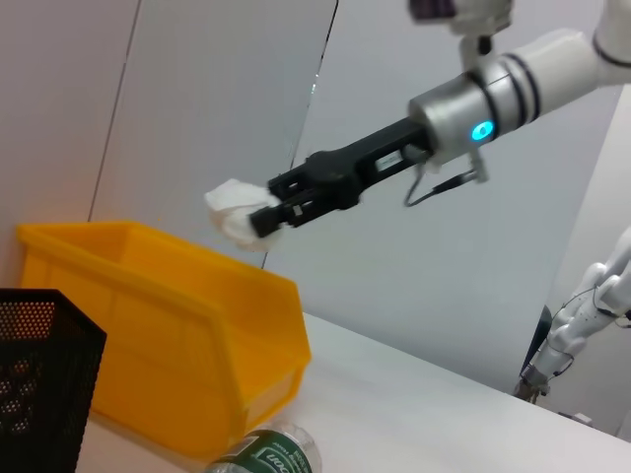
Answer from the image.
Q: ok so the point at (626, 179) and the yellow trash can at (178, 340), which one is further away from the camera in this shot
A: Looks like the point at (626, 179).
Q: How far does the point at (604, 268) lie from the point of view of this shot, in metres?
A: The camera is 2.042 metres from the point at (604, 268).
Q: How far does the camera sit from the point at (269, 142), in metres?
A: Depth: 0.809 metres.
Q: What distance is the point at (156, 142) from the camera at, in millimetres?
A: Maybe 590 millimetres.
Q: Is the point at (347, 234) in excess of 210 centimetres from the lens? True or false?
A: False
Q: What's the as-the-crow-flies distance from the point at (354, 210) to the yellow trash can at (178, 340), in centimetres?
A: Roughly 48.5 centimetres in a straight line.
